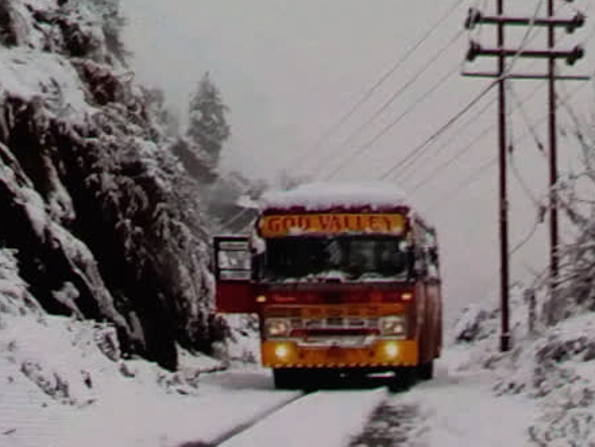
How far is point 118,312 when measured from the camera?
1971cm

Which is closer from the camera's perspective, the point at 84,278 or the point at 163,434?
the point at 163,434

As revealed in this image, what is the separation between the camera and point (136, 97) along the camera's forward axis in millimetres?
23824

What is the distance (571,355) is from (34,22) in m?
13.9

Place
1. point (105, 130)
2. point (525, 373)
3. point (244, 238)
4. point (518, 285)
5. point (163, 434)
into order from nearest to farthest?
point (163, 434) → point (525, 373) → point (244, 238) → point (105, 130) → point (518, 285)

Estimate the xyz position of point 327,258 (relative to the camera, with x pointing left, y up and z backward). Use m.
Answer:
(-0.47, -0.55, -16.24)

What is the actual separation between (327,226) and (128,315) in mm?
6418

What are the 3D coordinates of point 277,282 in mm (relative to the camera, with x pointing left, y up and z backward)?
(310, -924, -16232)

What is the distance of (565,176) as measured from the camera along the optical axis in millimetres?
16388

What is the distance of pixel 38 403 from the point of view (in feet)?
31.0

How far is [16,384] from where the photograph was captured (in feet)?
30.9

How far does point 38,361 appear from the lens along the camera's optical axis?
10507mm

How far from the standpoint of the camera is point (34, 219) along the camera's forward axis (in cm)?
1629

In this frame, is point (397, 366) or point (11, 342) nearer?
point (11, 342)

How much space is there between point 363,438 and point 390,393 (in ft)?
18.4

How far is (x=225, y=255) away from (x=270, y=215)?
99 centimetres

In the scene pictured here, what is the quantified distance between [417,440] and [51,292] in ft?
26.9

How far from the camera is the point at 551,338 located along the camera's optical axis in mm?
13911

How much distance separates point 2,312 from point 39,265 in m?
5.55

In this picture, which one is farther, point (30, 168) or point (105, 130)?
point (105, 130)

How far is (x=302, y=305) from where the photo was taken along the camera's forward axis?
16.1m

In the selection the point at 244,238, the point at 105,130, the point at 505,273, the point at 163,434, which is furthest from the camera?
the point at 505,273

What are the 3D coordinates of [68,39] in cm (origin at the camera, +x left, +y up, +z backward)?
(498, 401, -2295)
